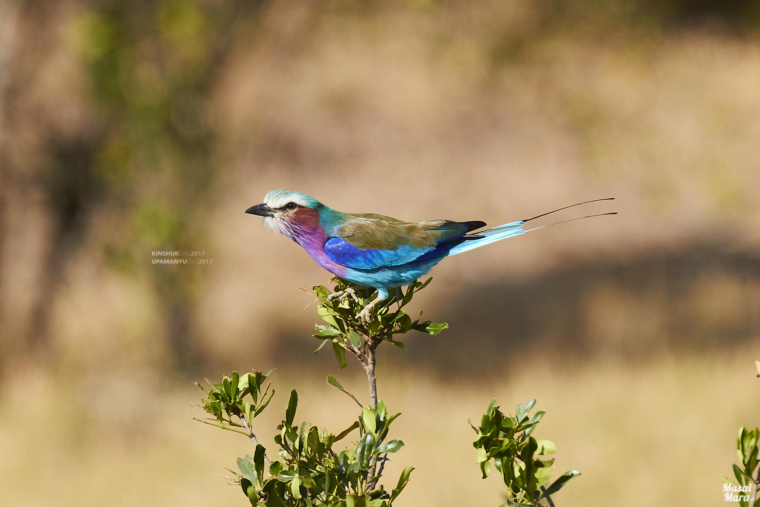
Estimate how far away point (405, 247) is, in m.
8.15
